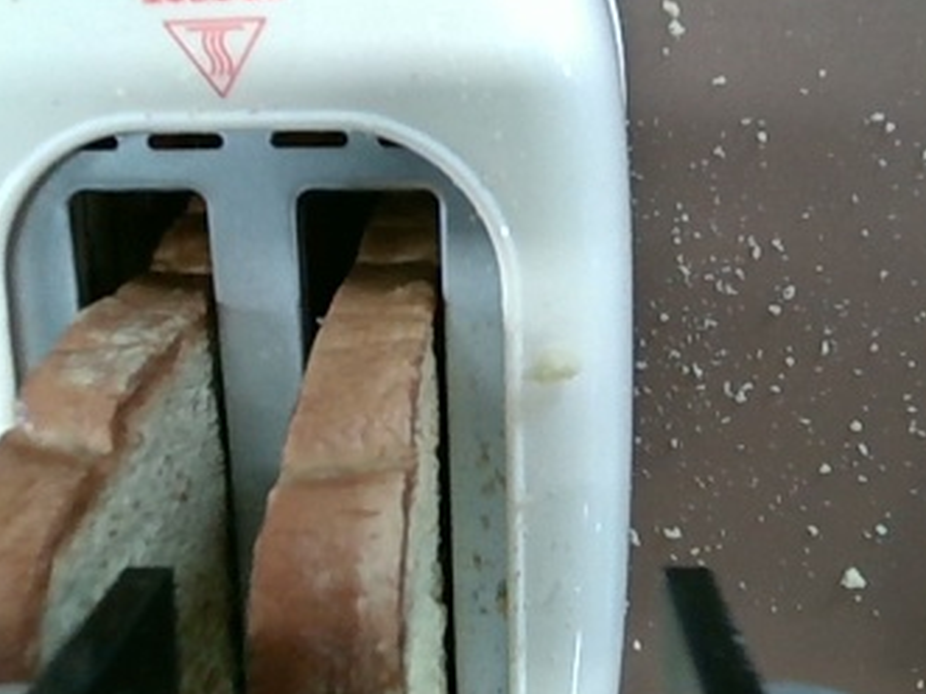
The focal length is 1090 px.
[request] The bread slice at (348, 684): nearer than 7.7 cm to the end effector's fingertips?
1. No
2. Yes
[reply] 2
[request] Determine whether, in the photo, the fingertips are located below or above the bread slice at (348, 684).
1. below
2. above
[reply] 2
